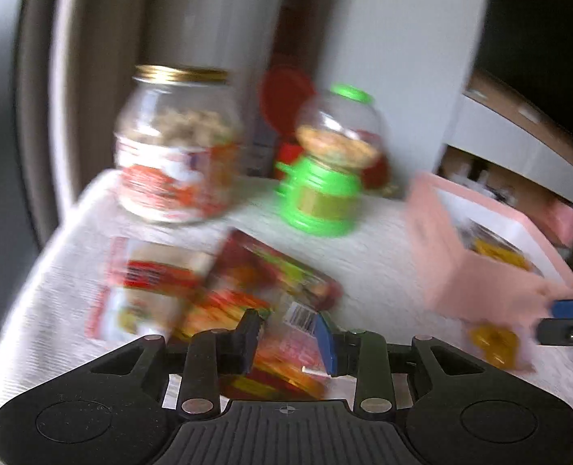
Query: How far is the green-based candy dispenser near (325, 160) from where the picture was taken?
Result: ~283 mm
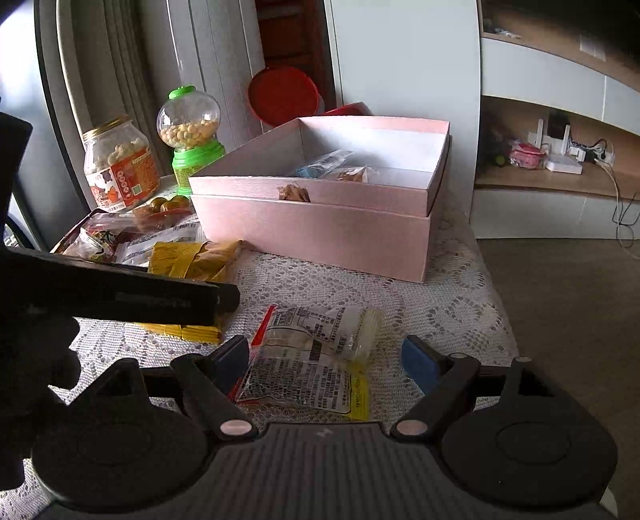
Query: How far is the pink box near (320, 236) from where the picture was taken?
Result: ~204 mm
